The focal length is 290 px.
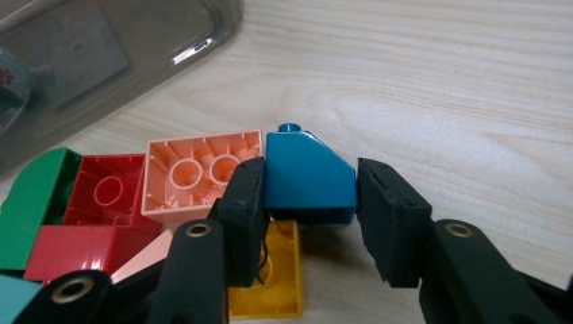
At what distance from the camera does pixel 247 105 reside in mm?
153

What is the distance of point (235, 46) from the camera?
170 millimetres

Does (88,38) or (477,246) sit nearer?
(477,246)

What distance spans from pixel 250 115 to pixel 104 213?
0.08m

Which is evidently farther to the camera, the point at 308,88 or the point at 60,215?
the point at 308,88

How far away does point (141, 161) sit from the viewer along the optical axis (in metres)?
0.13

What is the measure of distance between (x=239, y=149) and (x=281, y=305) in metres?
0.07

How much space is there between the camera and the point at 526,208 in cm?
11.6

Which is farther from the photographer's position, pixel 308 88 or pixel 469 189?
pixel 308 88

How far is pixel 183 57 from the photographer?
17.2cm

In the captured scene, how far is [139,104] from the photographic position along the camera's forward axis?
16.4 cm

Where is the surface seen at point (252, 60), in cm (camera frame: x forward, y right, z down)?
(16.5, -1.9, -5.7)

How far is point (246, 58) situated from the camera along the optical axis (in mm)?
165

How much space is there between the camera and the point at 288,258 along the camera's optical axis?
0.10 meters

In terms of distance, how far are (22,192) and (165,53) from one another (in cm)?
10.2

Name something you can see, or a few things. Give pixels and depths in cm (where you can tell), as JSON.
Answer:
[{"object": "blue sloped brick", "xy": [307, 173], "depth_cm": 9.4}, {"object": "clear plastic bin", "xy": [102, 61]}]

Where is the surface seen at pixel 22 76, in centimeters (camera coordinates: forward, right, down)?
(16.4, -14.8, -4.8)

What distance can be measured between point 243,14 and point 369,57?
8.2 centimetres
